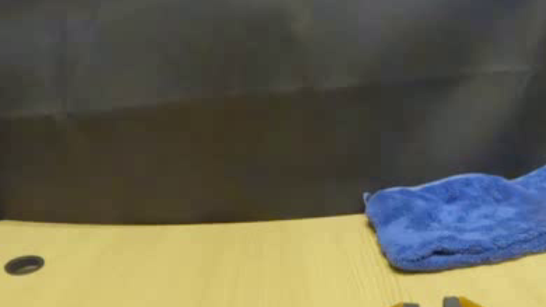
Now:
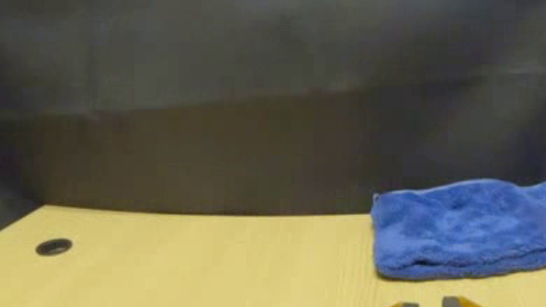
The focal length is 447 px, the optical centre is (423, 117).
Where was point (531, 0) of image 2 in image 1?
[512, 2]
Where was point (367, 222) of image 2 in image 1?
[361, 221]
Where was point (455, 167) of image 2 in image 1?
[443, 163]
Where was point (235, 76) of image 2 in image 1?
[222, 73]
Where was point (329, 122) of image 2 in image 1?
[320, 120]
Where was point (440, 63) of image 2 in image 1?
[428, 61]
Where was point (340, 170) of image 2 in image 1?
[331, 169]
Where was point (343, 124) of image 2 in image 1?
[334, 122]
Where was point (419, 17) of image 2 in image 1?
[409, 16]
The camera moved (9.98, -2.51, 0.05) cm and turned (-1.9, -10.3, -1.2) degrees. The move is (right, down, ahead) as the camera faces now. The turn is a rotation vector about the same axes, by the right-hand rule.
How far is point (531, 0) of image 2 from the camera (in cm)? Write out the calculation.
Same point in image 1: (512, 2)
Lens distortion: too large to triangulate
Depth by eye ≈ 62.4 cm
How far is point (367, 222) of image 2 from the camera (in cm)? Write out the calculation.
Same point in image 1: (361, 221)
Lens distortion: too large to triangulate
Depth by eye ≈ 62.5 cm
